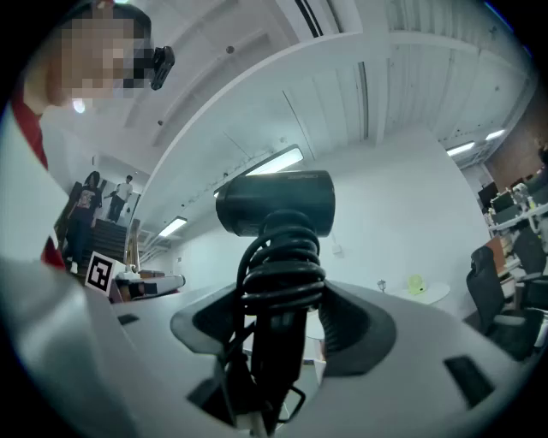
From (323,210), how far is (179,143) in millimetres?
1685

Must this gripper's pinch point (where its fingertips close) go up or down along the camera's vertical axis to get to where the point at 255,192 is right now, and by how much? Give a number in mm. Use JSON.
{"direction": "up", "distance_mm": 78}

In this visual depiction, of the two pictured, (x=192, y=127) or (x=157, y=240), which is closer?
(x=192, y=127)

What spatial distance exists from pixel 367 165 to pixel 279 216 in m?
1.85

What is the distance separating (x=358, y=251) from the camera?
1.21m

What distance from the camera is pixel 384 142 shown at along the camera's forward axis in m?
1.35

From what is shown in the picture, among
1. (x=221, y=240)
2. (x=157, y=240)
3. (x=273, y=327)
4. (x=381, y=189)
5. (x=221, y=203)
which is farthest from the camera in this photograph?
(x=157, y=240)

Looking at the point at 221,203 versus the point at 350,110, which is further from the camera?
the point at 350,110

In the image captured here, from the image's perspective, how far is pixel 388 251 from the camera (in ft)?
3.47

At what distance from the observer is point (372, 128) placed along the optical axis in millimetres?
1264

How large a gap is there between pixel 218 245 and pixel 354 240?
6.943ft

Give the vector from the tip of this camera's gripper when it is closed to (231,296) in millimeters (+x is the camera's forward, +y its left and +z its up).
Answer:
(-23, 26, -5)

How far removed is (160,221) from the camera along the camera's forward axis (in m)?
2.44

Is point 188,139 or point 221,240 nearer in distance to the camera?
point 188,139

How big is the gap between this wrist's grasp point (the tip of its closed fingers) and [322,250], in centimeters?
142.2

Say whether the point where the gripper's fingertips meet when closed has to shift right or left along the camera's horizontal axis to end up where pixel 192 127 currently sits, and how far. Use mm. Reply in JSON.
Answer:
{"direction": "left", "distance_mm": 844}

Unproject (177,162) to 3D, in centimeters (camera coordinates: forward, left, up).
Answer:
(131.3, 124.1, 67.8)

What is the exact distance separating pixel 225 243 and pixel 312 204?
2.26 m

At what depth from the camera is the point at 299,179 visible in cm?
12.5

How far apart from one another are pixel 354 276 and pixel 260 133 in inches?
72.91

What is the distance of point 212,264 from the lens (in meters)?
2.13

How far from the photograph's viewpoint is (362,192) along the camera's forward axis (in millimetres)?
1353

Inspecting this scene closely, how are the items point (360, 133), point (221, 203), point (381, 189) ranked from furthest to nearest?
point (360, 133)
point (381, 189)
point (221, 203)

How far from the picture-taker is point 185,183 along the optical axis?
5.532ft

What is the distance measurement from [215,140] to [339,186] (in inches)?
61.75

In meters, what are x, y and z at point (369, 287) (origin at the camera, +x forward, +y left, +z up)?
(1.040, -0.931, -0.715)

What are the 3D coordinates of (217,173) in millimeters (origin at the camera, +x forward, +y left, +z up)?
(1695, 854, 626)
